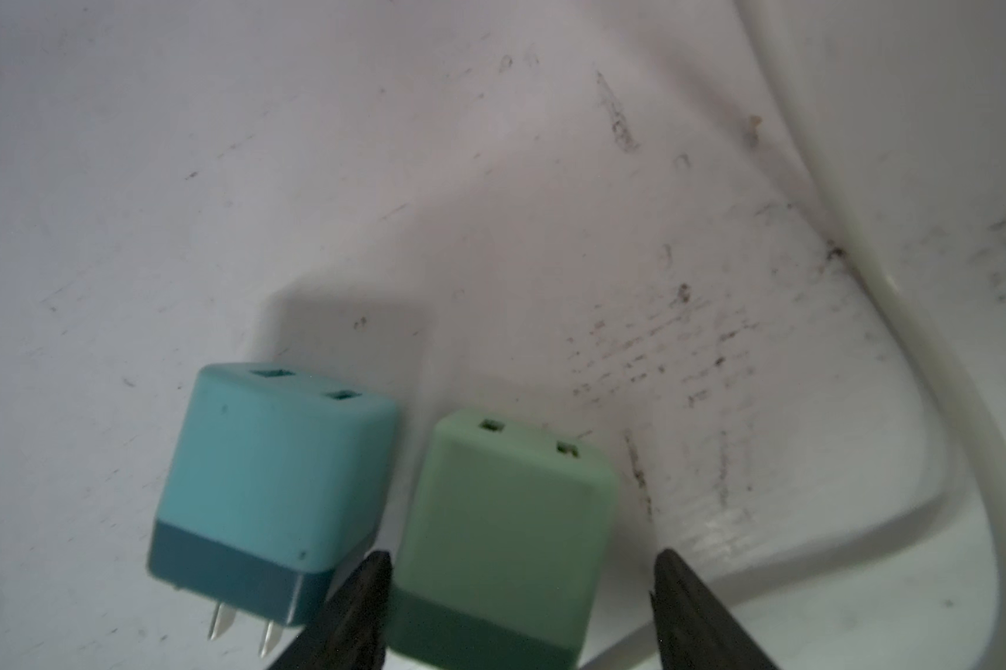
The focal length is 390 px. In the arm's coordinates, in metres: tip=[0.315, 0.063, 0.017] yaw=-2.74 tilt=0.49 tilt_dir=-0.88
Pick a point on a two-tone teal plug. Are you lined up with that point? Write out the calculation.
Two-tone teal plug: at (278, 480)
Going straight down, the gripper lands at: (519, 569)
Offset right in the image ≈ -0.049 m
Offset up in the image ≈ 0.024 m
Image right, in the arm's axes = (cos(yaw), sin(yaw)) = (cos(-2.74), sin(-2.74)) = (-0.920, -0.391)
Image up, in the arm's axes = (-sin(yaw), cos(yaw)) = (0.391, -0.920)
Move = offset right × image right + offset up × image up = -0.049 × (-0.920, -0.391) + 0.024 × (0.391, -0.920) = (0.054, -0.003) m
New position = tip + move = (0.315, 0.063) + (0.054, -0.003) = (0.369, 0.060) m
Distance to move = √(0.054² + (-0.003)²) = 0.054 m
Lined up (within 0.02 m)? 0.054 ≥ 0.02, so no
